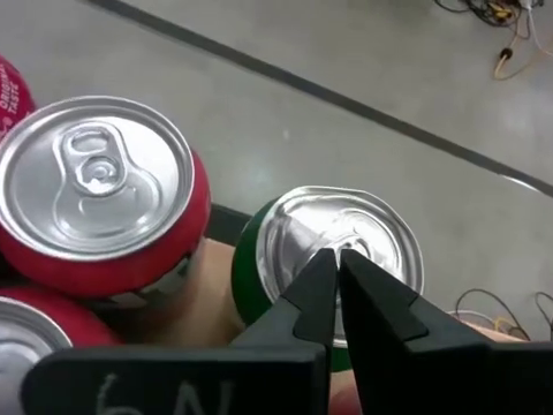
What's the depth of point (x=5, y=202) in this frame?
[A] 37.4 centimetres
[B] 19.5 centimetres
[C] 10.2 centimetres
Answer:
[C] 10.2 centimetres
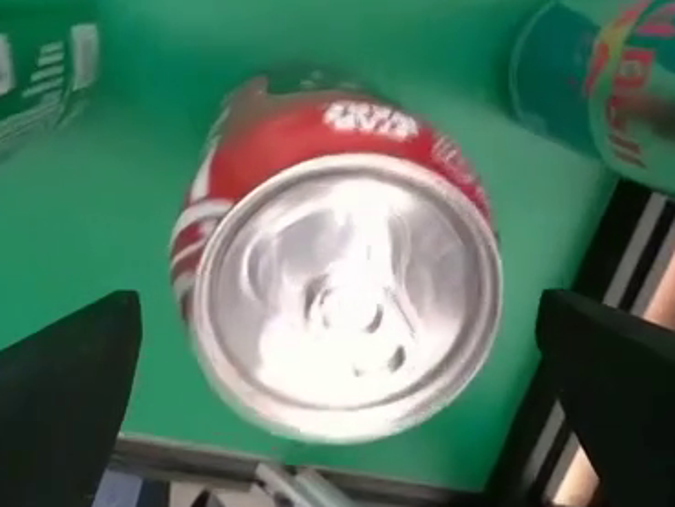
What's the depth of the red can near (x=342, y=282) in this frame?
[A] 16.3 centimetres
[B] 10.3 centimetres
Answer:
[B] 10.3 centimetres
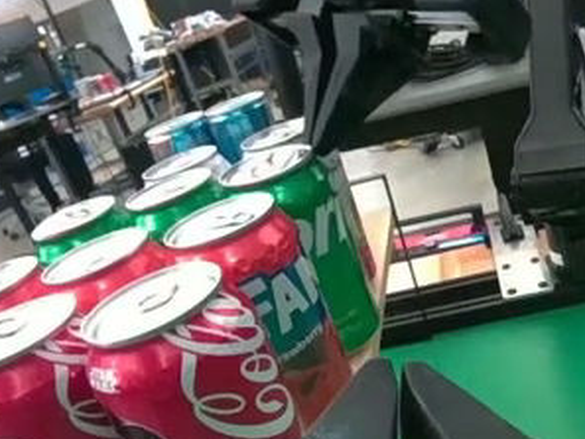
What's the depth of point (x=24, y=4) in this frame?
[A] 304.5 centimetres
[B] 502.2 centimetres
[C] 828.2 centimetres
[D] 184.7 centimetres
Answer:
[B] 502.2 centimetres
